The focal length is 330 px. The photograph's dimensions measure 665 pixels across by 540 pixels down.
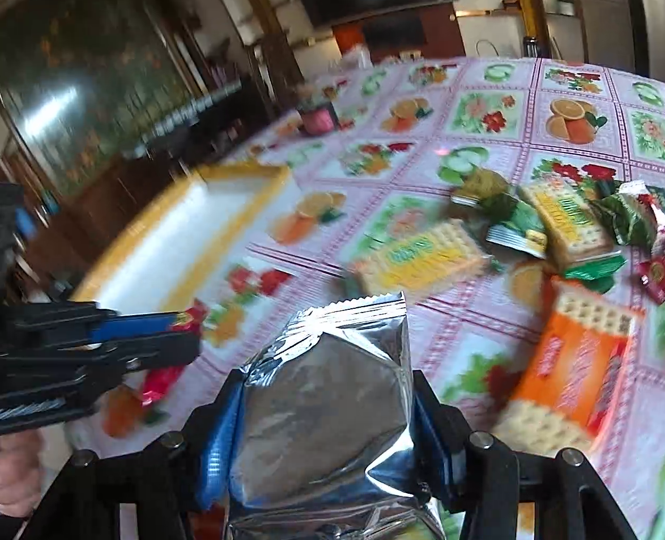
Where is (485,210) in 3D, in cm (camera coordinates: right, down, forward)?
(11.3, -4.5, 22.2)

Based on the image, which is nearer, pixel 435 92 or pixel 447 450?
pixel 447 450

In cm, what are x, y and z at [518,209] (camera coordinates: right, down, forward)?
(12.6, -4.3, 19.5)

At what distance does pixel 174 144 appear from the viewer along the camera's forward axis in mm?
1554

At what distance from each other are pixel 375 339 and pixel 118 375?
0.370 ft

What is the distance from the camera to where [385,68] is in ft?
1.855

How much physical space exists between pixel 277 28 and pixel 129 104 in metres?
1.539

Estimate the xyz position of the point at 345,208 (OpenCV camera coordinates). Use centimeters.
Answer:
(1.3, -6.2, 32.5)

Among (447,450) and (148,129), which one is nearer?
(447,450)

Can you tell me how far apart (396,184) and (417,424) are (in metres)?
0.277

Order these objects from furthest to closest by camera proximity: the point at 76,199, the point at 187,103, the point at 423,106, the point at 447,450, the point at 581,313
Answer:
the point at 187,103 > the point at 76,199 > the point at 423,106 > the point at 581,313 > the point at 447,450

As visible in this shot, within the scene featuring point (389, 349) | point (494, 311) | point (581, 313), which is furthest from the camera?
point (494, 311)

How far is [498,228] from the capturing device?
0.201 meters

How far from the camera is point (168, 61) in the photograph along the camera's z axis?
251.6cm

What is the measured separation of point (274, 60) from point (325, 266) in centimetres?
165.3

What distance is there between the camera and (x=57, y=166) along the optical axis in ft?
6.522

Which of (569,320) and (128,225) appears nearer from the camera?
(569,320)

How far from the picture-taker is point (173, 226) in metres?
0.434

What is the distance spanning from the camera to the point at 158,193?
107.54 inches

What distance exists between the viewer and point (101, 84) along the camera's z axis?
2079 millimetres

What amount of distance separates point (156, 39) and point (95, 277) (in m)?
3.399

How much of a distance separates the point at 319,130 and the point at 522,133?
31.1 centimetres

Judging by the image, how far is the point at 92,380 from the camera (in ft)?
0.331
